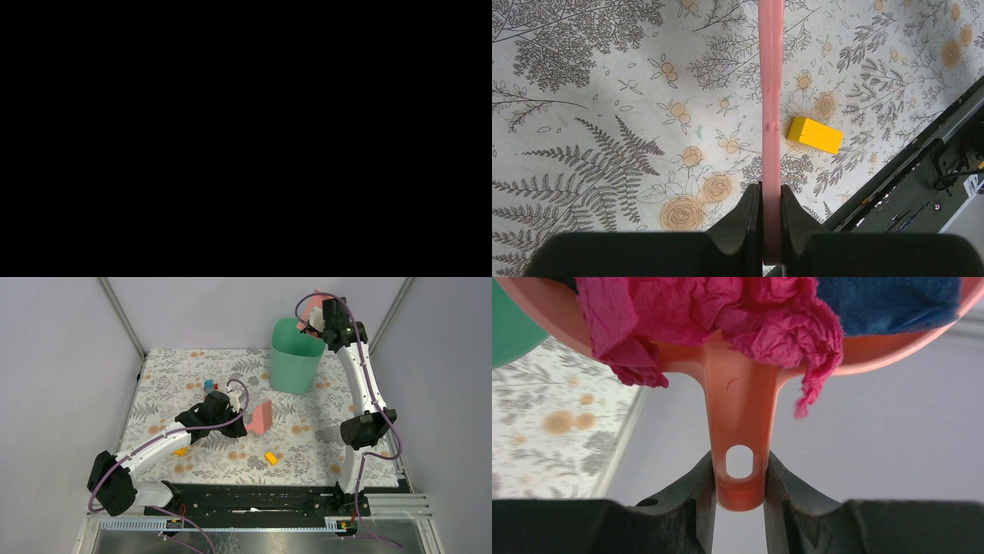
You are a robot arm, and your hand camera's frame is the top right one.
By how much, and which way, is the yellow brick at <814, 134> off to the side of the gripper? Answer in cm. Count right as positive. +4.2
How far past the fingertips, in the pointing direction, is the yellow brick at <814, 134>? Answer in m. 0.118
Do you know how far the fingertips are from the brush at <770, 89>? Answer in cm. 5.5
